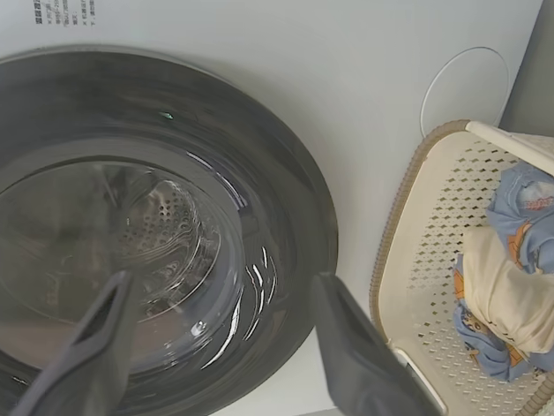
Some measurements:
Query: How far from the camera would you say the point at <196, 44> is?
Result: Somewhere near 15.2 inches.
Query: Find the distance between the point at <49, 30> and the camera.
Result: Roughly 13.4 inches.
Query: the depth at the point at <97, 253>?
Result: It's about 19.1 inches away.
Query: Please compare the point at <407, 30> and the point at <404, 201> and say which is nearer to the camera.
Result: The point at <407, 30> is in front.
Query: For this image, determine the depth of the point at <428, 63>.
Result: Around 18.8 inches.
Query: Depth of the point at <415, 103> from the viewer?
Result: Roughly 19.4 inches.
